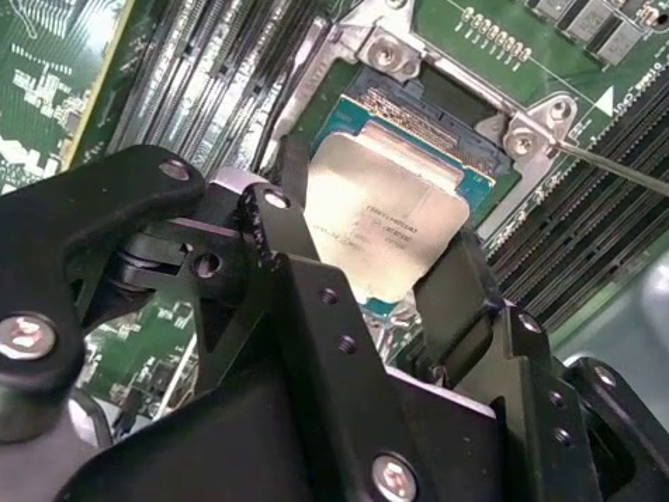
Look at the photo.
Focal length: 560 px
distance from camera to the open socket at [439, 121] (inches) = 6.1
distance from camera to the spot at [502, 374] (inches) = 4.1
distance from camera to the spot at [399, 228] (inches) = 5.7
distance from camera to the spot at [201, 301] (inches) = 4.2
